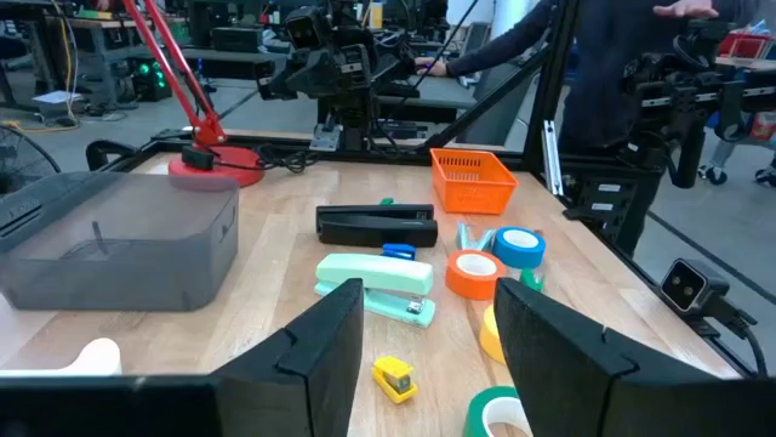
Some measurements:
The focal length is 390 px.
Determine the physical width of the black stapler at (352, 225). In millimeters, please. 54 mm.
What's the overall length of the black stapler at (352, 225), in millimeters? 148 mm.
